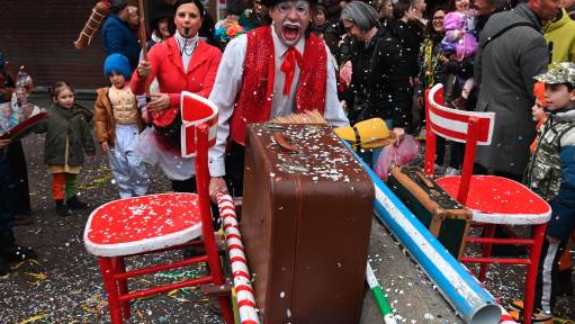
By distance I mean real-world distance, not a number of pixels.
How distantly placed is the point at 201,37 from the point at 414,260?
3.14 metres

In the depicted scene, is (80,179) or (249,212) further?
(80,179)

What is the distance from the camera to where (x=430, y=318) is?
162cm

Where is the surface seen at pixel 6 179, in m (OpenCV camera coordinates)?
(-2.16, 0.14, 4.74)

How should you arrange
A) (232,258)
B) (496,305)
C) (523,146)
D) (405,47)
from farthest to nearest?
(405,47)
(523,146)
(232,258)
(496,305)

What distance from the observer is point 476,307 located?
1.55m

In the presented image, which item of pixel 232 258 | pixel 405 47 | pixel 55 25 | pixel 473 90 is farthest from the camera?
pixel 55 25

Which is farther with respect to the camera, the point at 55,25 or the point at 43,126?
the point at 55,25

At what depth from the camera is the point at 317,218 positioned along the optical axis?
5.53ft

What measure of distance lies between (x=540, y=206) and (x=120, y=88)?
12.9 feet

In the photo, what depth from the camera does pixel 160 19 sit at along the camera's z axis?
564 cm

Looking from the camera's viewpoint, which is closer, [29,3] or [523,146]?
[523,146]

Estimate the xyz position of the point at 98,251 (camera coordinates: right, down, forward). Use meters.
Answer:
(-0.76, 0.36, 2.43)

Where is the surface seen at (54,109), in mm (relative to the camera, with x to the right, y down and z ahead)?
(-2203, -498, 5796)

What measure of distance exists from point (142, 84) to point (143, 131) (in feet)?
2.02

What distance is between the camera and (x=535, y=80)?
3889 millimetres

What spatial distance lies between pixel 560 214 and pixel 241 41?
2.08 m

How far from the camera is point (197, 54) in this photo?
14.7 ft

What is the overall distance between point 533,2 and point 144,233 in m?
3.20

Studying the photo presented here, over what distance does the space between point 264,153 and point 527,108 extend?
2828mm

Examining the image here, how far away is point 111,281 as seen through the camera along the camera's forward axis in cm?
254

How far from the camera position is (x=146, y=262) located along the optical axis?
4.65m

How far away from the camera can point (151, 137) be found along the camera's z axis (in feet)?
14.9
